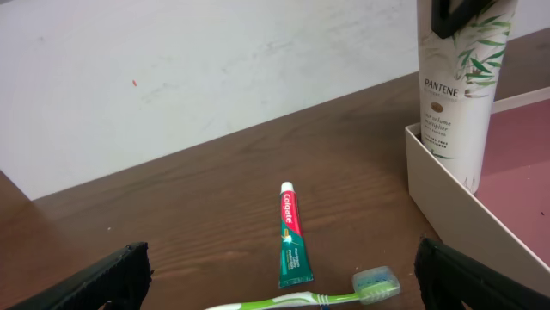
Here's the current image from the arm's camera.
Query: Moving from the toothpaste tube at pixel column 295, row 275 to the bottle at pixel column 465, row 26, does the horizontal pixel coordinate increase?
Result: yes
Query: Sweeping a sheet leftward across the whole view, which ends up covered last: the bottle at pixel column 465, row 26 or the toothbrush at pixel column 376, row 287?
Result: the toothbrush
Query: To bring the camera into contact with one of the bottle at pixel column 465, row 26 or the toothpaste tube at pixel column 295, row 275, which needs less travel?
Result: the bottle
